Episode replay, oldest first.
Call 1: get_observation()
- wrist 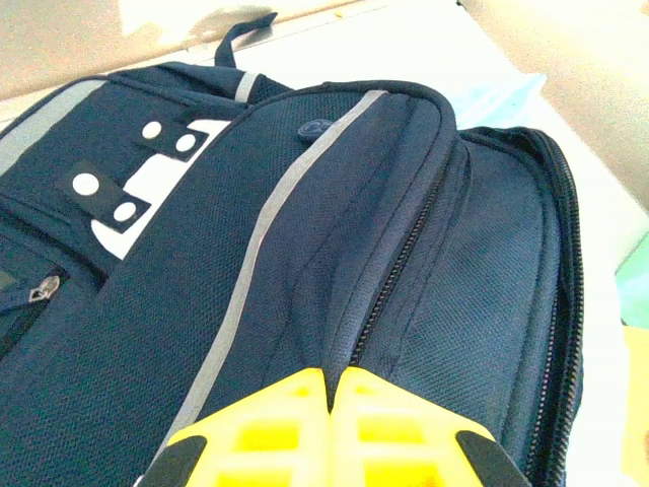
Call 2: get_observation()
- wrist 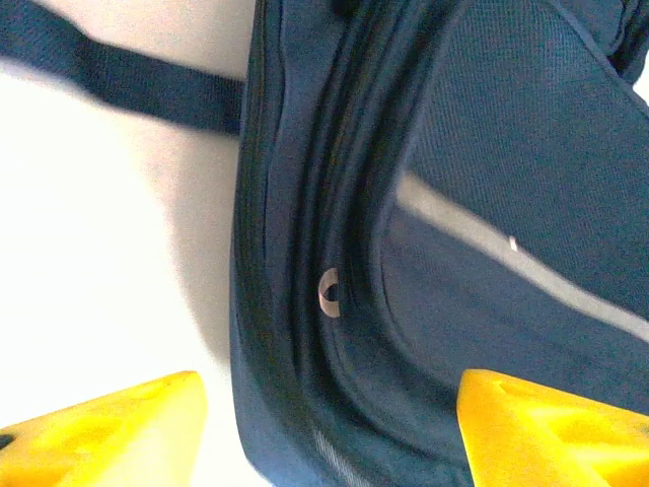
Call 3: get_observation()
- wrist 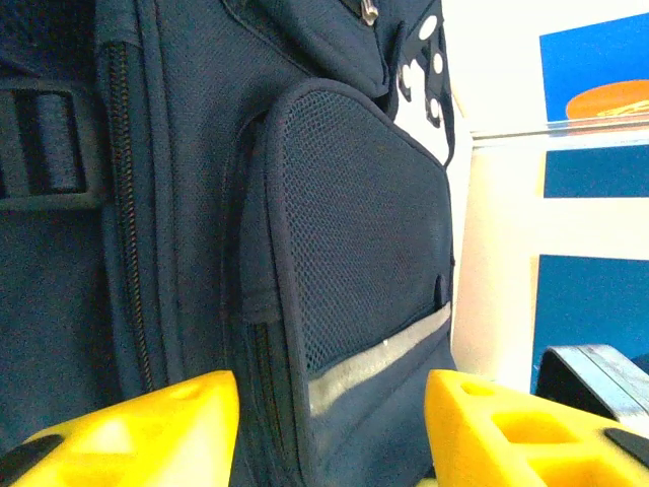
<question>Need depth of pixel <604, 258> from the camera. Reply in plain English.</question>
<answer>68.8 cm or so.</answer>
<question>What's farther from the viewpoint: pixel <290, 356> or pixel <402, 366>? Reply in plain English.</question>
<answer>pixel <402, 366></answer>
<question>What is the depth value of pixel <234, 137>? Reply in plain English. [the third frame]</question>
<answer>I'd say 11.8 cm.</answer>
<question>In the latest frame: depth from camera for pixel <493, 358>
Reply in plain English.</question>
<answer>Roughly 74.0 cm from the viewpoint.</answer>
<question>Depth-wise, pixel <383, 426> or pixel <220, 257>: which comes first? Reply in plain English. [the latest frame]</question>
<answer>Closer: pixel <220, 257></answer>
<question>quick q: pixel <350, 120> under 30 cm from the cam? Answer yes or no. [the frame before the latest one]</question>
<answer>Yes</answer>
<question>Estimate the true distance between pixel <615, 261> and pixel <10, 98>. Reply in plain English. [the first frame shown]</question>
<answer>I get 67.4 cm.</answer>
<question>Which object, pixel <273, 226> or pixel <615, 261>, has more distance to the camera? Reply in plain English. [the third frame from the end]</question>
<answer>pixel <615, 261></answer>
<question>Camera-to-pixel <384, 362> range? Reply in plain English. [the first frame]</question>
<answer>Looks like 10.5 cm.</answer>
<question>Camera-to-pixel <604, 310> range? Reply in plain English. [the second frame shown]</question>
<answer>Around 22.4 cm.</answer>
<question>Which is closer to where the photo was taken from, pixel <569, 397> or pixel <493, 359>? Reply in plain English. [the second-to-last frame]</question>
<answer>pixel <569, 397></answer>
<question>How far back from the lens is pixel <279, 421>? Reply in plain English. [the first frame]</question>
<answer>Maybe 7.1 cm.</answer>
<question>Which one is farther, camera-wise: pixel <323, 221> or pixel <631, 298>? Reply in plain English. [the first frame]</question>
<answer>Farther: pixel <631, 298></answer>
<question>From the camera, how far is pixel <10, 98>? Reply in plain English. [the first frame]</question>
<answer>The depth is 37.8 cm.</answer>
